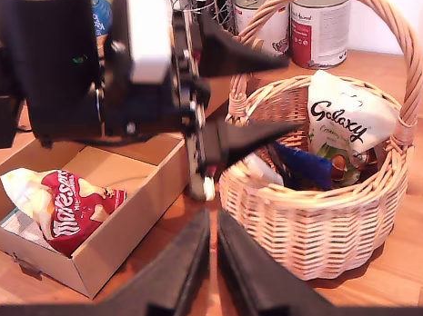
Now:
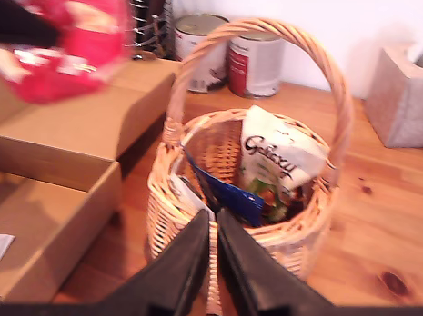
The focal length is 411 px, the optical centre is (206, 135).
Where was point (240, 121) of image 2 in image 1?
[305, 87]
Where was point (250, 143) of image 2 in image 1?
[317, 109]
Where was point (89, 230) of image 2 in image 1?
[166, 201]
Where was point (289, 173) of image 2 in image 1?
[360, 136]
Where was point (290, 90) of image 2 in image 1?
[359, 57]
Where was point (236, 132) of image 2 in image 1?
[301, 99]
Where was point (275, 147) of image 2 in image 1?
[343, 111]
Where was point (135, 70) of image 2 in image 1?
hidden
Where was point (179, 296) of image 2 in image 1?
on the gripper
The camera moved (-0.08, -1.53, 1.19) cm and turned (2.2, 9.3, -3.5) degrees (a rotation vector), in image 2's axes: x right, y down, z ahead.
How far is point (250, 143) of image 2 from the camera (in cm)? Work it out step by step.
Same point in image 1: (317, 109)
Lens distortion: small
Corrected for the turn = (317, 109) rotated by (-2.2, -9.3, 3.5) degrees = (249, 130)
Shift in y = 130 - 143 = -13 px
Pixels from centre = 130 - 135 = -5 px
Depth = (focal length · move down - pixels from centre · move ahead) / shift = (411 · (-1.53) - (-5) · 1.19) / (-13) = (-628.83 - (-5.95)) / (-13) = -622.88 / (-13) = 47.9 cm
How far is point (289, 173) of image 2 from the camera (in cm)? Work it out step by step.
Same point in image 1: (360, 136)
Lens distortion: small
Corrected for the turn = (360, 136) rotated by (-2.2, -9.3, 3.5) degrees = (287, 158)
Shift in y = 158 - 173 = -15 px
Pixels from centre = 158 - 135 = 23 px
Depth = (focal length · move down - pixels from centre · move ahead) / shift = (411 · (-1.53) - 23 · 1.19) / (-15) = (-628.83 - 27.37) / (-15) = -656.2 / (-15) = 43.7 cm
